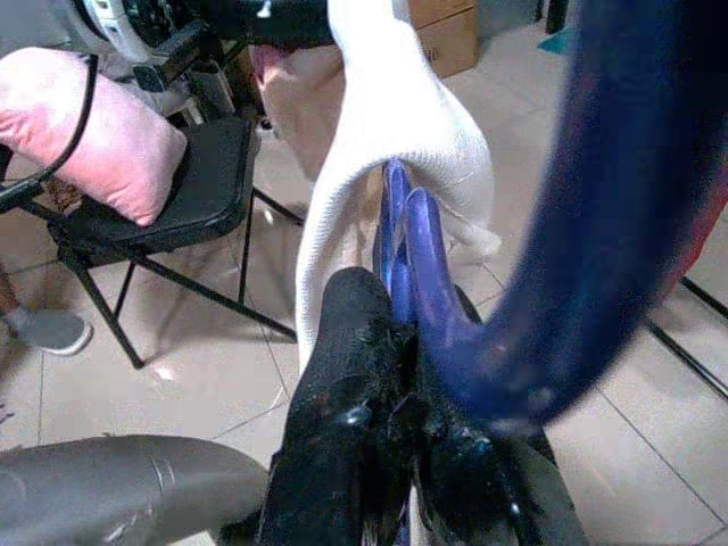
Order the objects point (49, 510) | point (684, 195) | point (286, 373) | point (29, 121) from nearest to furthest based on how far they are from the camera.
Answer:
point (684, 195)
point (49, 510)
point (29, 121)
point (286, 373)

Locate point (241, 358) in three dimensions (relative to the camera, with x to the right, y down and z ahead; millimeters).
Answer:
(-283, 206, 1062)

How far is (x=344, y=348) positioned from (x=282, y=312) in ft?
3.540

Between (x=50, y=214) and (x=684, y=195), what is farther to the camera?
(x=50, y=214)

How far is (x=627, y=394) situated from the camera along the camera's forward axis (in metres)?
0.838

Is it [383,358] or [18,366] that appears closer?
[383,358]

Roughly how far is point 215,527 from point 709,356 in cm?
88.6

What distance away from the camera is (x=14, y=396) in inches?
43.38

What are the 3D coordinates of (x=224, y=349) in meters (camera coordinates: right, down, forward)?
(-0.330, 0.190, 1.086)

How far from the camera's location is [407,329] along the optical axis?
0.074 meters

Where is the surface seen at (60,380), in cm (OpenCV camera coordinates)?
(-73.4, 26.8, 110.9)

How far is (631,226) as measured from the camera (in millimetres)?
52

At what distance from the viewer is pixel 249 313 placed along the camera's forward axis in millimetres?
1010

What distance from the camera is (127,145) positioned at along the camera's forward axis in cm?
79.7

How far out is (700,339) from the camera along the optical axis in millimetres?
874

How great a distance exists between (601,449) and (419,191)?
86.9cm

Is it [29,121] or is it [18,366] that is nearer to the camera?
[29,121]

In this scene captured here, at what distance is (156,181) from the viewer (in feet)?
2.755

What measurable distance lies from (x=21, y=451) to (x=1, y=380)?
104.8 centimetres

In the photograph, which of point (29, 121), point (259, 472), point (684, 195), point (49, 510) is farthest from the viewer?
point (29, 121)

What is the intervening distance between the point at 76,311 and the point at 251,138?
709 millimetres

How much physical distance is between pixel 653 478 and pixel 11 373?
1417 millimetres

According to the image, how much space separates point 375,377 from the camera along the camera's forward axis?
64 mm
